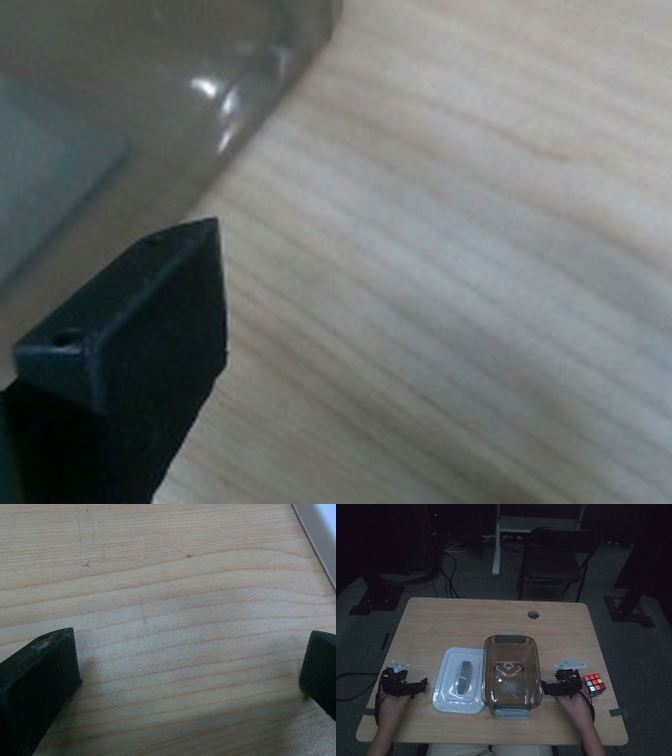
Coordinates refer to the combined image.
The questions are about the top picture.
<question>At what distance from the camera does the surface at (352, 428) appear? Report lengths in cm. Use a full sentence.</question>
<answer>In this image, the depth of the surface at (352, 428) is roughly 12.8 cm.</answer>
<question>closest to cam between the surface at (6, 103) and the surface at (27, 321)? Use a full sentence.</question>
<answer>The surface at (6, 103) and the surface at (27, 321) differ in depth, and the closer of them is the surface at (27, 321).</answer>
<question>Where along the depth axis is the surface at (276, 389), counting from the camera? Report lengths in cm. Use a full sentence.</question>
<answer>The camera sees the surface at (276, 389) at a depth of 13.4 cm.</answer>
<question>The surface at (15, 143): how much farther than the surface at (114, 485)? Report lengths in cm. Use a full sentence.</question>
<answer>Seen from the camera, the surface at (15, 143) lies further off than the surface at (114, 485) by about 10.1 cm.</answer>
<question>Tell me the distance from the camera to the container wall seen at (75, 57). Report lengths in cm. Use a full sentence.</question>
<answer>In this image, the depth of the container wall seen at (75, 57) is roughly 18.0 cm.</answer>
